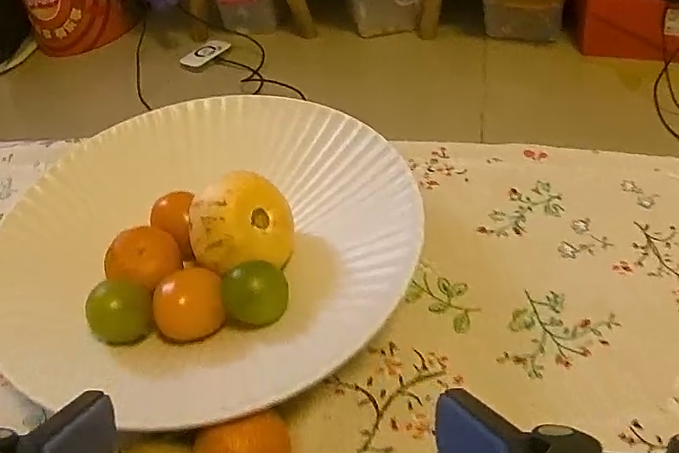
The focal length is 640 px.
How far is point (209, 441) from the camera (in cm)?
22.2
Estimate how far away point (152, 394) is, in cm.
23.7
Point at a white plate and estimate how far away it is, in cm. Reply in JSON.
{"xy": [353, 195], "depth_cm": 30.3}
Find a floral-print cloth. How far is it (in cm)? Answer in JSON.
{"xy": [627, 299], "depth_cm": 25.7}
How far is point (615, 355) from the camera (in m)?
0.24
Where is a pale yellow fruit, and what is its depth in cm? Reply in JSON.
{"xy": [239, 218], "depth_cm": 27.9}
